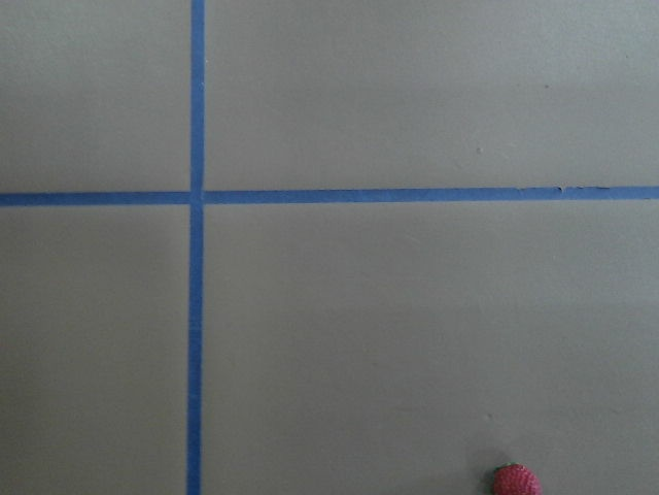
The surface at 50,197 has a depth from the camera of 34 cm.
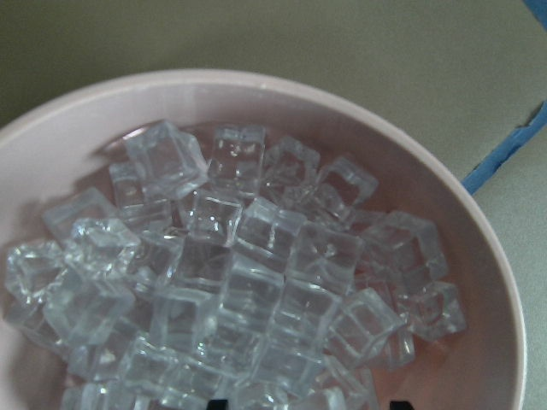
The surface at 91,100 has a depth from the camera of 11 cm.
